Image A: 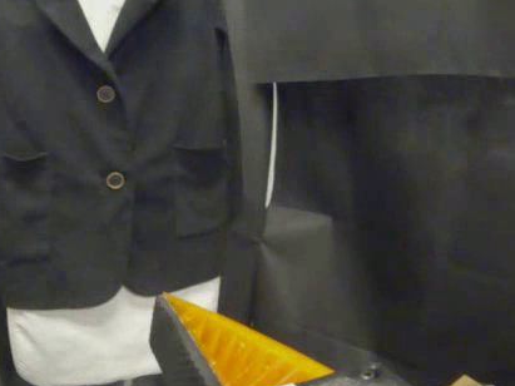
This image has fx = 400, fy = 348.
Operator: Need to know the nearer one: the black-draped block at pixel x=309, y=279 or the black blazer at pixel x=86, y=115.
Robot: the black blazer
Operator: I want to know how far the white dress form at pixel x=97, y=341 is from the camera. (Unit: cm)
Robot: 53.1 cm
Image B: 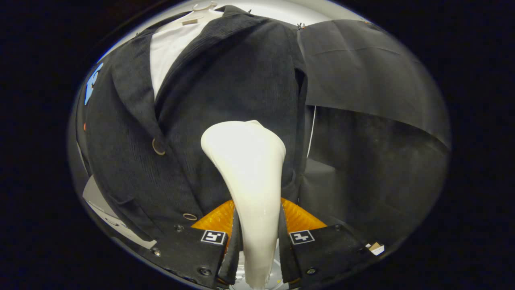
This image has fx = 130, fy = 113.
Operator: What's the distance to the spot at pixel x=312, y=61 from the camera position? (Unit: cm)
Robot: 51.3 cm
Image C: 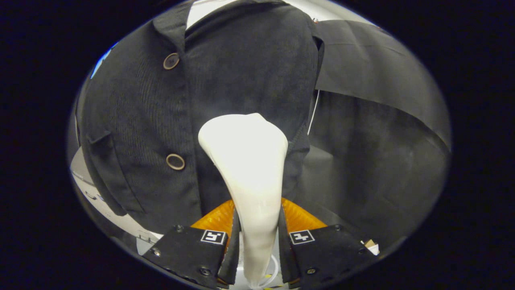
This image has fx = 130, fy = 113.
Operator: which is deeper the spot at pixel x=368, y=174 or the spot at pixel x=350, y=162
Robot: the spot at pixel x=350, y=162
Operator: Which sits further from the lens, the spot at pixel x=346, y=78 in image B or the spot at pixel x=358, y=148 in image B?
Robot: the spot at pixel x=358, y=148 in image B
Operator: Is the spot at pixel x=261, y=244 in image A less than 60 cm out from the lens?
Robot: no
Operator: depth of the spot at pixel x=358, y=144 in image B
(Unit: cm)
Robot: 51.6 cm
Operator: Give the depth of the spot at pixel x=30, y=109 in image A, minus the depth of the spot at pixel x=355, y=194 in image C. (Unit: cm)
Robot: -6.6 cm
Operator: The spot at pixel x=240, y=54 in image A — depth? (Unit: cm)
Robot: 113.9 cm
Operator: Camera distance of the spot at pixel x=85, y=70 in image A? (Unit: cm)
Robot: 46.0 cm
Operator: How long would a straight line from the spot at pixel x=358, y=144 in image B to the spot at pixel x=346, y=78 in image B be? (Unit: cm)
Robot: 37.0 cm
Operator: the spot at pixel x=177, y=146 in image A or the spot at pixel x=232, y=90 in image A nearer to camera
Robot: the spot at pixel x=177, y=146 in image A
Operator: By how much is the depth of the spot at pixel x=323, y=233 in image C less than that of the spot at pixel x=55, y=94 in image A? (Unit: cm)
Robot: 38.0 cm
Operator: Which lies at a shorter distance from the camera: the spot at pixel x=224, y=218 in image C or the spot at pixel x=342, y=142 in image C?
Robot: the spot at pixel x=224, y=218 in image C
